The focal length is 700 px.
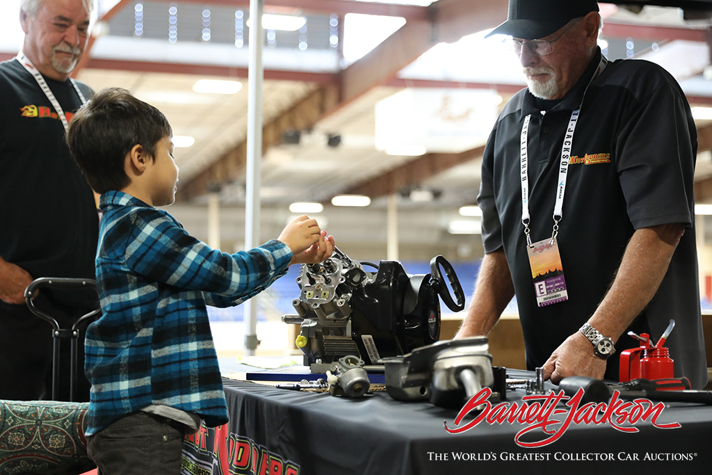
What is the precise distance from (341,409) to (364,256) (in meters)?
21.8

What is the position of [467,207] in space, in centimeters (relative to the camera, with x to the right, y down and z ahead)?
(367, -98, 2303)

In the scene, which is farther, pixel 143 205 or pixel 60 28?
pixel 60 28

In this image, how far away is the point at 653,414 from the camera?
44.5 inches

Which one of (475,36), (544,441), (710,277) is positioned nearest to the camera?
(544,441)

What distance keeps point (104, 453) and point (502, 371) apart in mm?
723

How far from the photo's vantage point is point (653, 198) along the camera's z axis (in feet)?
5.27

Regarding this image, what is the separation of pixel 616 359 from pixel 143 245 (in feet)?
3.75

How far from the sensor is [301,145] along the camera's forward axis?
1350 cm

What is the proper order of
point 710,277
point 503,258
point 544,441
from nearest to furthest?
1. point 544,441
2. point 503,258
3. point 710,277

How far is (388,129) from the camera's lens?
300 inches

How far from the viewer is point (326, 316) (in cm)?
156

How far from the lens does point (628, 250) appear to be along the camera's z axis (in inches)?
63.4

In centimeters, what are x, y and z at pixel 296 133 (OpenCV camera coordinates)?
(-97, -171, 1145)

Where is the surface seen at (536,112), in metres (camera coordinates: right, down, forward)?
(0.50, -0.34, 1.93)

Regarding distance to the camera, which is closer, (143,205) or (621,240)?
(143,205)

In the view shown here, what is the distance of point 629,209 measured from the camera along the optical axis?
1.66 meters

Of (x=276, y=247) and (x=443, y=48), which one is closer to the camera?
(x=276, y=247)

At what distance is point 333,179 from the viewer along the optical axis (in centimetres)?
1833

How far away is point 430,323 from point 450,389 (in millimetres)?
444

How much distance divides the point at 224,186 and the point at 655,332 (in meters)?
16.6

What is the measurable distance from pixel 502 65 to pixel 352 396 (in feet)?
25.8

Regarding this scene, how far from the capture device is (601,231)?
1.74 metres
